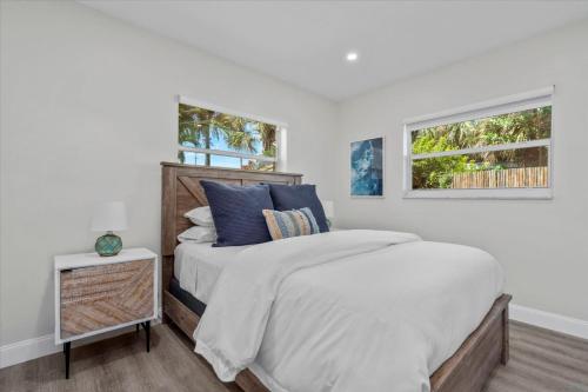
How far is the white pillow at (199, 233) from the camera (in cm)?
236.3
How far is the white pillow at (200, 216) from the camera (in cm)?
240.9
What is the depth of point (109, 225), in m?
1.926
